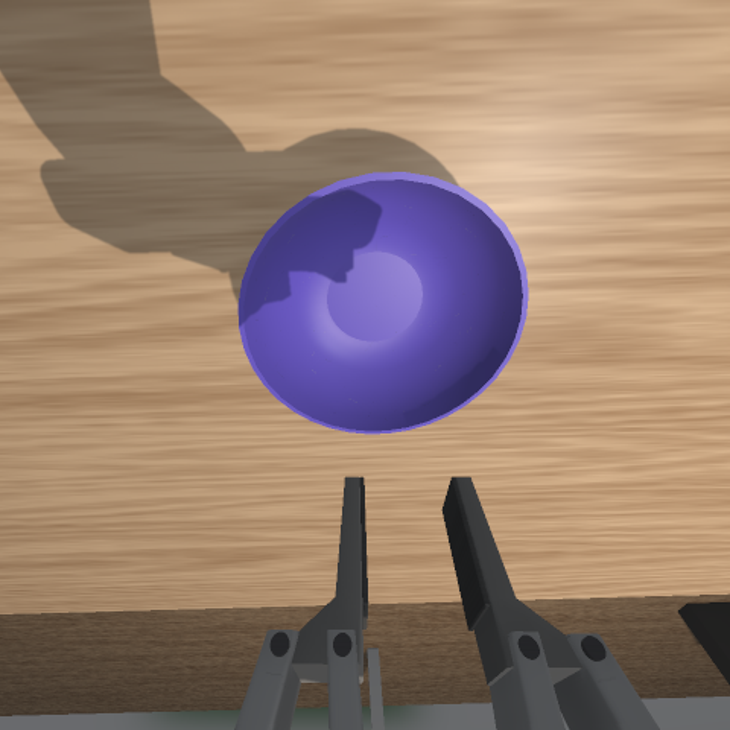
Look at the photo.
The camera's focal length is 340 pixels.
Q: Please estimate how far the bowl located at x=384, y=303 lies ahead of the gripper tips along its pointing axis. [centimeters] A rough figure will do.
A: About 14 cm
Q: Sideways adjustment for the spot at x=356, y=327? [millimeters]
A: Left by 16 mm
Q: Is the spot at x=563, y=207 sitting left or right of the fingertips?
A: Right
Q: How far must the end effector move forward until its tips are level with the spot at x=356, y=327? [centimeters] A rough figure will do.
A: About 14 cm
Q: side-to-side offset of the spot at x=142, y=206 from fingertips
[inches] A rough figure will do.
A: Left by 6 in
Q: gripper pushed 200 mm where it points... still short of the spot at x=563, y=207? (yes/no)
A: No
